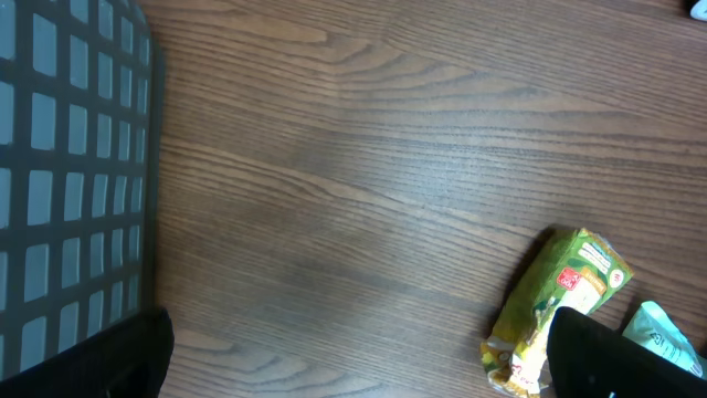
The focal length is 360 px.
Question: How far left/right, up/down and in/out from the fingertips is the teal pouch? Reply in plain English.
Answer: Approximately 24.9 centimeters to the right, 15.6 centimeters down and 14.8 centimeters forward.

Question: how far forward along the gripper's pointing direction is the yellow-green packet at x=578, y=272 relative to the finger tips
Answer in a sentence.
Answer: It's 14.4 centimeters.

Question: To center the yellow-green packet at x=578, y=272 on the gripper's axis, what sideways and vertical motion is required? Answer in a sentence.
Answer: The in-plane displacement from the gripper axis to the yellow-green packet at x=578, y=272 amounts to 16.6 centimeters to the right and 9.2 centimeters down.

